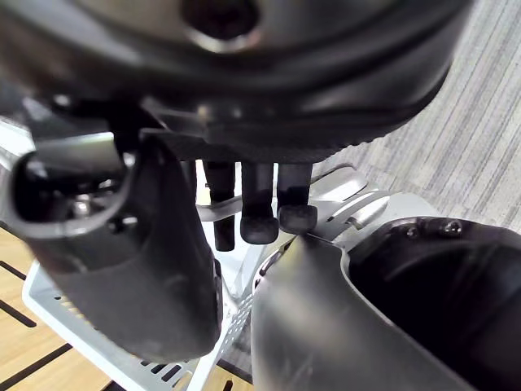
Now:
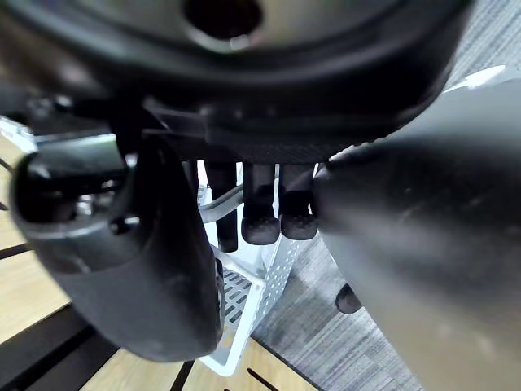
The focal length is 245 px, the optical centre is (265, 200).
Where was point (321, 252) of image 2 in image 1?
hidden
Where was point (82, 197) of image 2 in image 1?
moved
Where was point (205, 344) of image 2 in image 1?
on the gripper
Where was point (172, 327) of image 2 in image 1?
on the gripper
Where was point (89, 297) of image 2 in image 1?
on the gripper
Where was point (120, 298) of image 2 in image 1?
on the gripper
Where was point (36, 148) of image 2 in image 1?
on the gripper
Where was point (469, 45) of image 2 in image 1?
hidden
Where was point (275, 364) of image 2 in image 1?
out of view
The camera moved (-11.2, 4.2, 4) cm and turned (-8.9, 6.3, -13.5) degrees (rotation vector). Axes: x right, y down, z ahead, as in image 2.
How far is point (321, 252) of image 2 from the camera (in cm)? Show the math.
Match in image 1: hidden, so can't triangulate
Estimated depth ≈ 66.2 cm
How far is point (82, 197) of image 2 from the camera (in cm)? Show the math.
Match in image 1: it moved, so can't triangulate
Estimated depth ≈ 5.3 cm
